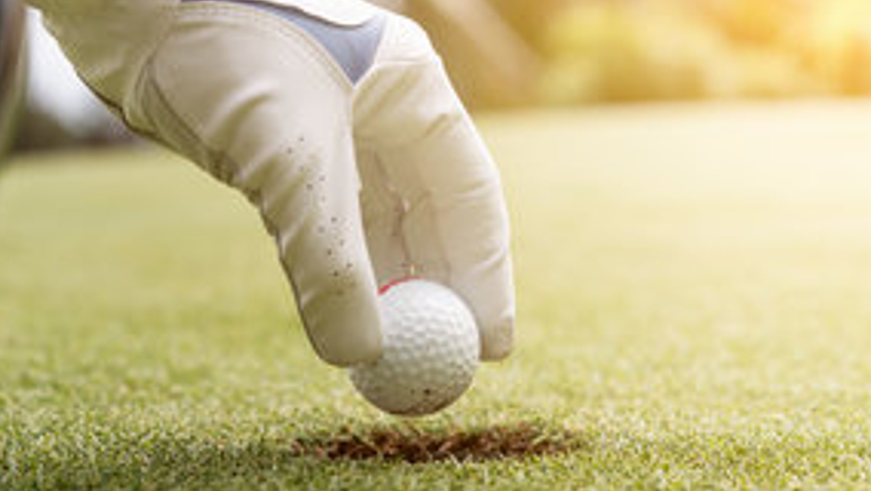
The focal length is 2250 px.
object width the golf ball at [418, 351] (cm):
4.1
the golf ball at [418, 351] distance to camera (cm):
69.3
